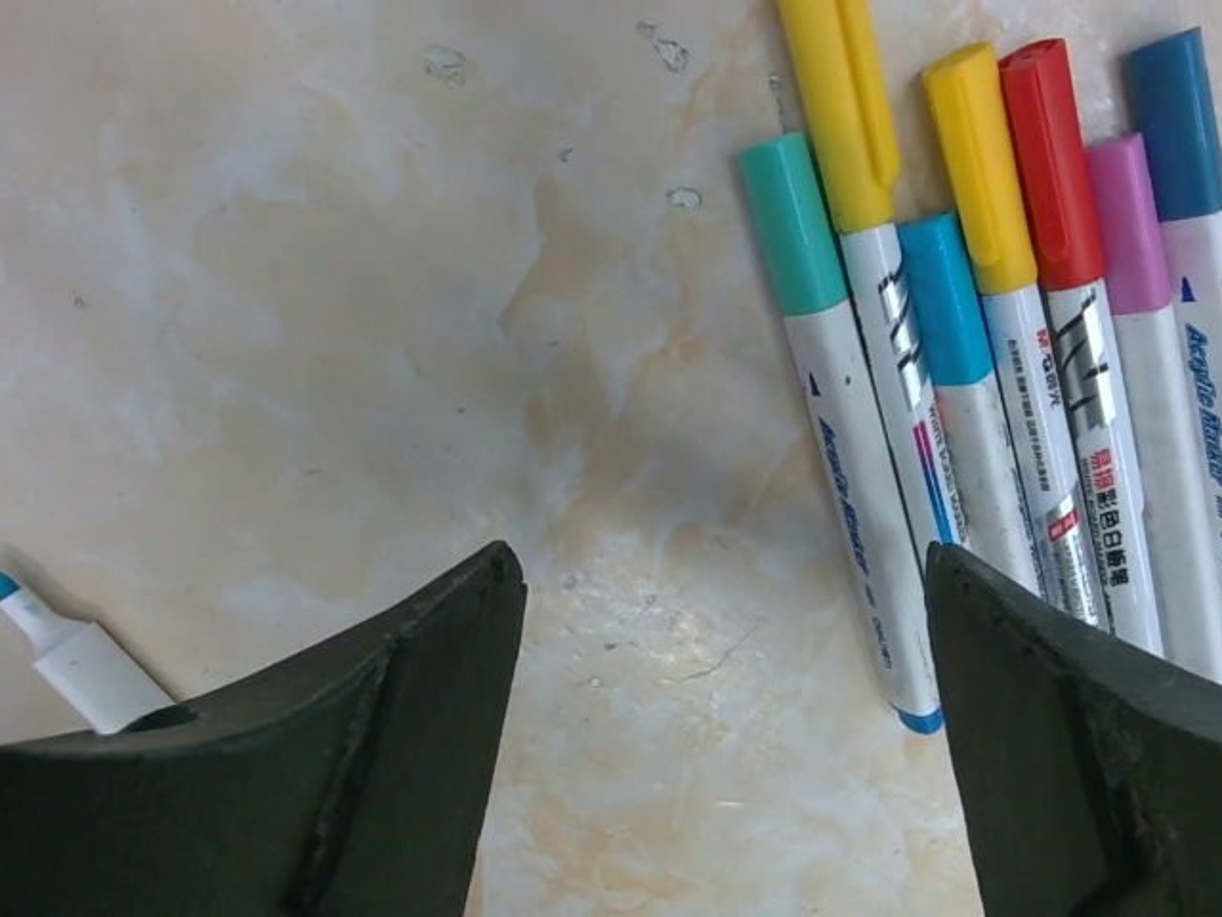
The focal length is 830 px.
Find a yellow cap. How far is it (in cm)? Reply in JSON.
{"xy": [961, 77], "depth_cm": 13.5}
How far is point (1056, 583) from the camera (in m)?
0.166
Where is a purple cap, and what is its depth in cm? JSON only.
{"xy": [1117, 167], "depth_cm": 14.1}
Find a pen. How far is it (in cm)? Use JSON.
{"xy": [1167, 81], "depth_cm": 13.8}
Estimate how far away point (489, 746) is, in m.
0.127
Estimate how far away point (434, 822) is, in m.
0.103
